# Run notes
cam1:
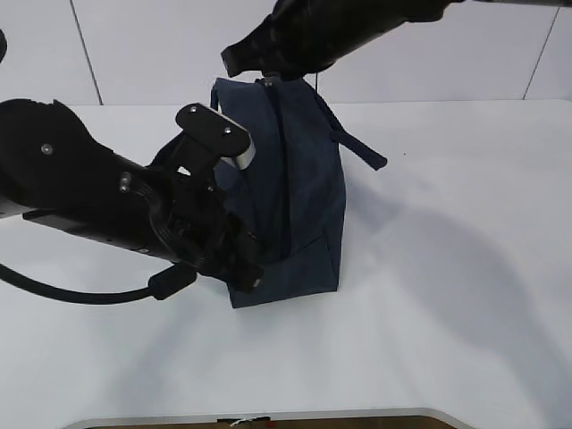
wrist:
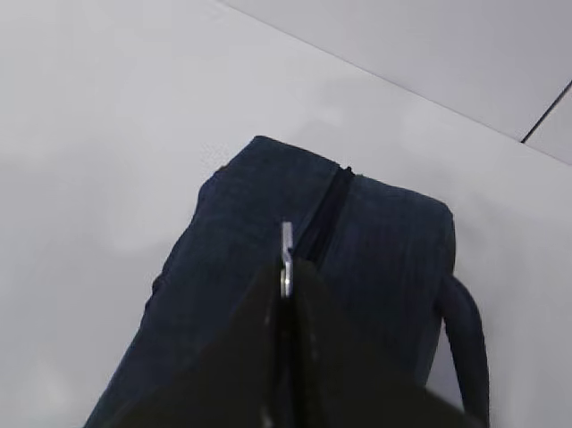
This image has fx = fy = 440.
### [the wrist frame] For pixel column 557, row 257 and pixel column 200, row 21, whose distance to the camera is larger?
pixel column 200, row 21

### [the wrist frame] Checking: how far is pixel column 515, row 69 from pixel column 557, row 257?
approx. 0.170 m

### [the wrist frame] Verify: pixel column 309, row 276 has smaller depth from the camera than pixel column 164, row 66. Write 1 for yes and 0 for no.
1

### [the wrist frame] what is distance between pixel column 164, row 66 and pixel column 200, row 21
approx. 0.083 m

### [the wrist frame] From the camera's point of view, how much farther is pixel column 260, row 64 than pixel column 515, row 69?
approx. 0.100 m

